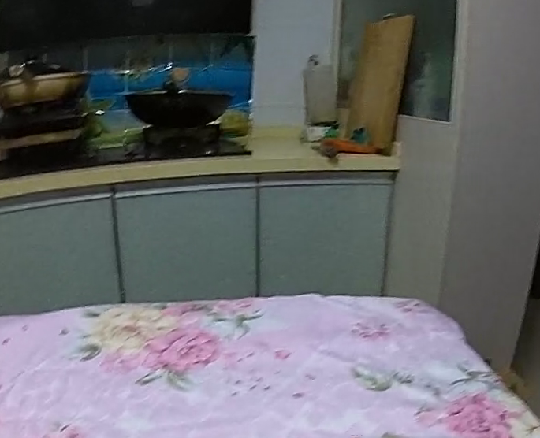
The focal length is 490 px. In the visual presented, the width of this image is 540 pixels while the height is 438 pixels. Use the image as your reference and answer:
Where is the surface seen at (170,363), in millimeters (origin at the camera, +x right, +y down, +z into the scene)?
(-97, 136, 448)

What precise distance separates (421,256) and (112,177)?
79.5 centimetres

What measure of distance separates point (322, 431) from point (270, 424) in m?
0.043

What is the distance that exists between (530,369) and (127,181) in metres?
1.572

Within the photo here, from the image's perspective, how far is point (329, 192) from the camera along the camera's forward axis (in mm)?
1284

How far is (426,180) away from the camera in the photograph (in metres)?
1.167

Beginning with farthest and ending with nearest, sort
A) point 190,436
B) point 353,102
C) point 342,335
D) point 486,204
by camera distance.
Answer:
point 353,102 > point 486,204 > point 342,335 > point 190,436

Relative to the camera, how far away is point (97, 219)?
1146 mm

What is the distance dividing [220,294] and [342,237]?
36.5 cm

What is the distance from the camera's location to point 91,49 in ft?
5.031

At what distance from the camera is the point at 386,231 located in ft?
4.448

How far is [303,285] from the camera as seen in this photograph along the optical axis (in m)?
1.335

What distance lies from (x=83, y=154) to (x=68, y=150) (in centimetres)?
7.9

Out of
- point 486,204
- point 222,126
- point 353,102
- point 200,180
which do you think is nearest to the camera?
point 486,204

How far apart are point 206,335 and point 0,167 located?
3.746ft

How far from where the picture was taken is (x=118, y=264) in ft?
3.893

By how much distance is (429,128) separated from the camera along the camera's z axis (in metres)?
1.147

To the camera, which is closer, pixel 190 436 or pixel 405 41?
pixel 190 436

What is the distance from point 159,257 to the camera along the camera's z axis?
120.8 cm

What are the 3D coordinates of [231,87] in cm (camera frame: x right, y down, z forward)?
(-14.0, -47.5, 169.2)

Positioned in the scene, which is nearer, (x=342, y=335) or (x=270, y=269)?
(x=342, y=335)

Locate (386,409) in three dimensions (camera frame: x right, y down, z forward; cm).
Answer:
(9.9, 15.8, 37.9)

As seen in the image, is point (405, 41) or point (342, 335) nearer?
point (342, 335)
